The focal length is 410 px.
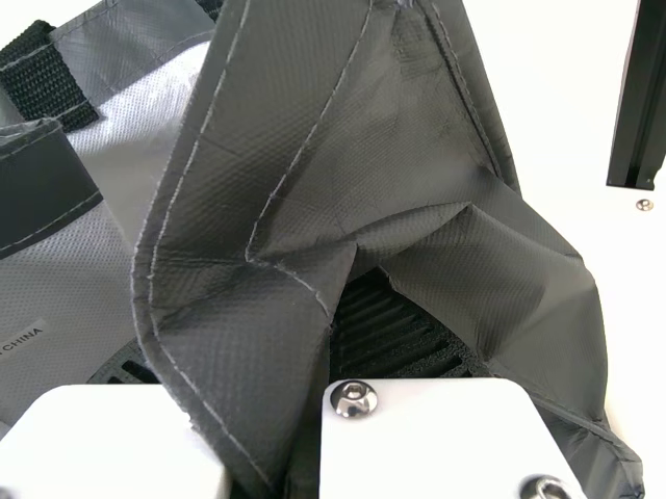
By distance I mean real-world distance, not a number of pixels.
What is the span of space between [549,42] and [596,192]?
241 millimetres

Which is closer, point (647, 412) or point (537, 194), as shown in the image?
point (647, 412)

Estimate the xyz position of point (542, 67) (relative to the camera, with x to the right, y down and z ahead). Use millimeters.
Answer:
(264, -230, 511)

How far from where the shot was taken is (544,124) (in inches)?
18.82

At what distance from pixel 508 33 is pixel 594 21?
103 millimetres

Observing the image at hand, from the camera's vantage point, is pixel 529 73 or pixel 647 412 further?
pixel 529 73

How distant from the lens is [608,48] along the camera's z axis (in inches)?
19.41

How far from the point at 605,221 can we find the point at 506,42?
0.304 meters

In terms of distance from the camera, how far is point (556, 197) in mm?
437

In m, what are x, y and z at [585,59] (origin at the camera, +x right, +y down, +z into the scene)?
(0.304, -0.229, 0.489)

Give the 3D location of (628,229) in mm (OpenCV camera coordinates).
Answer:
(283, -19, 389)

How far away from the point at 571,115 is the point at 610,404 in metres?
0.318

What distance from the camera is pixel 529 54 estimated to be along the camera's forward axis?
1.753ft

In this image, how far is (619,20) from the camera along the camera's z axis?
513 millimetres

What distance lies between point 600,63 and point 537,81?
0.069 m

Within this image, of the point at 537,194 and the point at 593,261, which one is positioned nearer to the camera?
the point at 593,261

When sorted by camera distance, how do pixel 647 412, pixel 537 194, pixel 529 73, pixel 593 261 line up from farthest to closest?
pixel 529 73
pixel 537 194
pixel 593 261
pixel 647 412

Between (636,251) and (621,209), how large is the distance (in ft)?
0.159

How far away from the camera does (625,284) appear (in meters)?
0.366

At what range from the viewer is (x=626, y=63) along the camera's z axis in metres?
0.311

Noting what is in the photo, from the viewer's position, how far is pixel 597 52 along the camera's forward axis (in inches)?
19.39

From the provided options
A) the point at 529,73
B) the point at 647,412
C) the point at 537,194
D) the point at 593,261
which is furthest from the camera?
the point at 529,73

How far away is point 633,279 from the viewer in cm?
36.6
